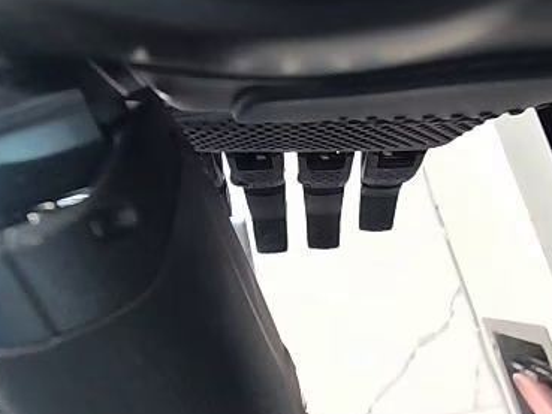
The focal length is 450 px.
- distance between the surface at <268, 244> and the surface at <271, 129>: 0.101 meters
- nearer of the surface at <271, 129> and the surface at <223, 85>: The surface at <223, 85>
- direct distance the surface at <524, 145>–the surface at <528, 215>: 0.072 meters
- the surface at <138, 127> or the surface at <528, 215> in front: The surface at <138, 127>
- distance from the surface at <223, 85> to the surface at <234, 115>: 0.008 meters
